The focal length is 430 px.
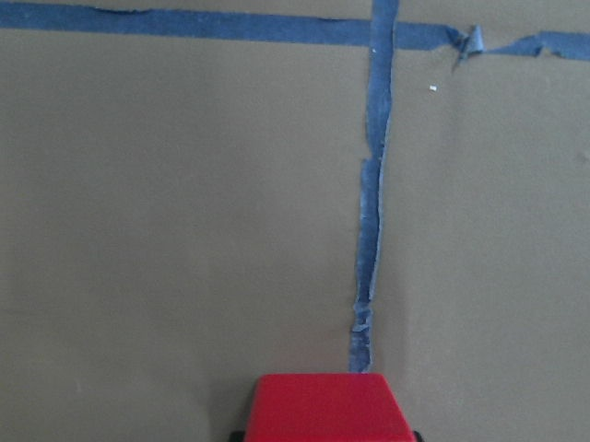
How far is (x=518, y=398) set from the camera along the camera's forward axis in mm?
170

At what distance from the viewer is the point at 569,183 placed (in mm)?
166

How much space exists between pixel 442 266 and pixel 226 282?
0.279 ft

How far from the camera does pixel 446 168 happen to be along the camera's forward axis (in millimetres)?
166

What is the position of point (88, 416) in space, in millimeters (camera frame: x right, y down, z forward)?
(-83, 78, 171)

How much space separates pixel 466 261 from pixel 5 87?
191mm

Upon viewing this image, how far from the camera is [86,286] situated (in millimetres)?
169

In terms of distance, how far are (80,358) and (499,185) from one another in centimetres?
17.8

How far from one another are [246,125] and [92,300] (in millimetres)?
92

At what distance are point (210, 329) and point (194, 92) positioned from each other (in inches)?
3.64

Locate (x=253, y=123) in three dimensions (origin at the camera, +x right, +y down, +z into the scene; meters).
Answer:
(-0.016, -0.039, 0.165)

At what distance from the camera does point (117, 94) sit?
0.165 metres

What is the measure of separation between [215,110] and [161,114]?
0.021 m

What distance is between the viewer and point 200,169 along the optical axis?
16.6 cm

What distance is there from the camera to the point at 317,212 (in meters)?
0.167

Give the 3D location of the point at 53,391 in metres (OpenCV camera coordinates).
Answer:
(-0.097, 0.067, 0.171)

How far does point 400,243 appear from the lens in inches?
6.60

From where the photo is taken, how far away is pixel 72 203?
0.548 ft
